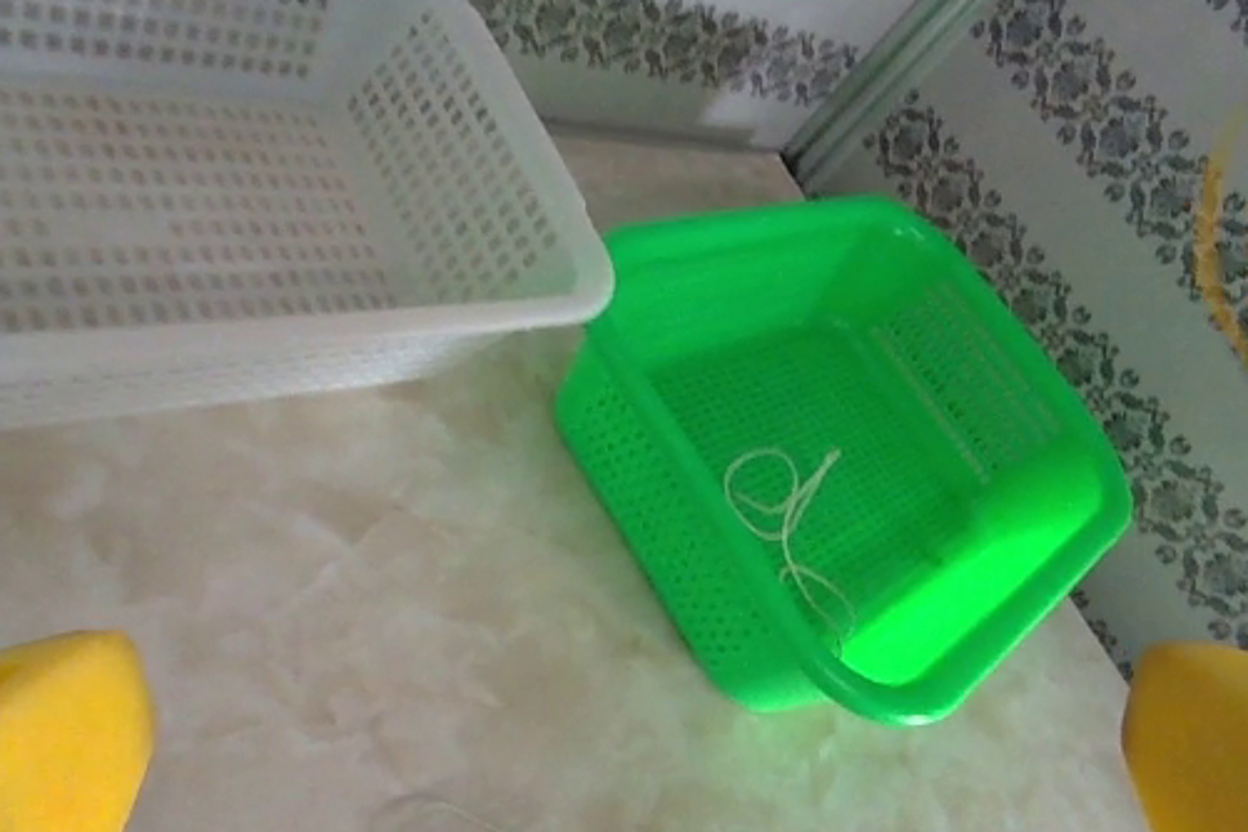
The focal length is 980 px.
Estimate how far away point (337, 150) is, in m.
0.543
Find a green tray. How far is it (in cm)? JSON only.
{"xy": [942, 681], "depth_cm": 41.8}
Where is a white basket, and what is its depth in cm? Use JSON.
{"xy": [469, 148], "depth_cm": 49.5}
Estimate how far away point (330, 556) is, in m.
0.405
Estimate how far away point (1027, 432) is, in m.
0.666
